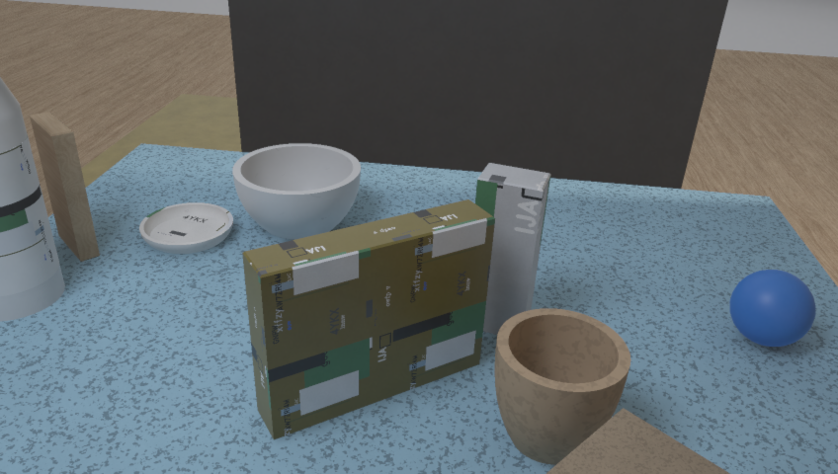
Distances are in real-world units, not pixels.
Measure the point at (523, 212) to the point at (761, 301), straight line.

13.1 cm

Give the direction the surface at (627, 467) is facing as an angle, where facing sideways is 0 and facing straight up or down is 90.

90 degrees

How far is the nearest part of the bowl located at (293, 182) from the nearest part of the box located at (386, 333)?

11.7 cm

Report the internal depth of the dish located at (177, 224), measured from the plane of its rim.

0.7 cm

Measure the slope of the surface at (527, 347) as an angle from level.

85 degrees

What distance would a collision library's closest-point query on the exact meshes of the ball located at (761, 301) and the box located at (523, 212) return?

10.3 cm

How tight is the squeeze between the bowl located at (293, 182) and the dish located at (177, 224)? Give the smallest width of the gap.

1.0 cm

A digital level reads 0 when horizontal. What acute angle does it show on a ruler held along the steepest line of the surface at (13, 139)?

90 degrees

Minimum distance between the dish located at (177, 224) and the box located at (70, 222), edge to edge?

2.5 cm

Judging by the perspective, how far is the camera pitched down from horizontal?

29 degrees

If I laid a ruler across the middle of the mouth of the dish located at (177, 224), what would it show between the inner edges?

5.1 cm

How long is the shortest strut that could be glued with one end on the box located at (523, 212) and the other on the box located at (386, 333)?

1.4 cm

